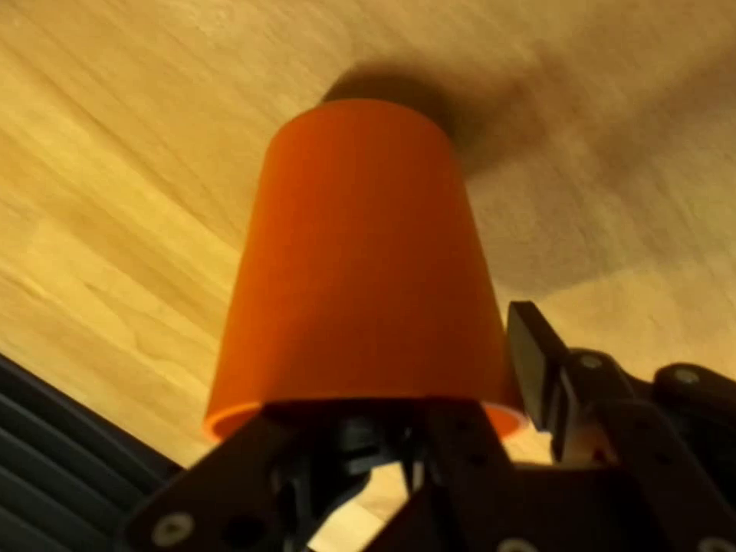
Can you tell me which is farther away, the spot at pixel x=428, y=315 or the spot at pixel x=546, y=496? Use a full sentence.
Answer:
Of the pair the spot at pixel x=428, y=315 and the spot at pixel x=546, y=496, the one farther out is the spot at pixel x=428, y=315.
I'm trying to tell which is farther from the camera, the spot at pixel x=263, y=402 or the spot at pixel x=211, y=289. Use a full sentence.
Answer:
Of the spot at pixel x=263, y=402 and the spot at pixel x=211, y=289, the one with the larger depth is the spot at pixel x=211, y=289.
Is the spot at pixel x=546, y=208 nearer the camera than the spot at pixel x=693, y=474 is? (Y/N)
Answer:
N
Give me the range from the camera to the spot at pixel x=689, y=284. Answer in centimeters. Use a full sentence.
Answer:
The spot at pixel x=689, y=284 sits 17.7 centimetres from the camera.
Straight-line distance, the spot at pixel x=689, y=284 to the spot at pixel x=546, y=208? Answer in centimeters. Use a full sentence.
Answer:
The spot at pixel x=689, y=284 and the spot at pixel x=546, y=208 are 5.2 centimetres apart.
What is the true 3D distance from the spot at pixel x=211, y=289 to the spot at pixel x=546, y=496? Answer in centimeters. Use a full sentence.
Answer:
The Euclidean distance from the spot at pixel x=211, y=289 to the spot at pixel x=546, y=496 measures 21.8 centimetres.
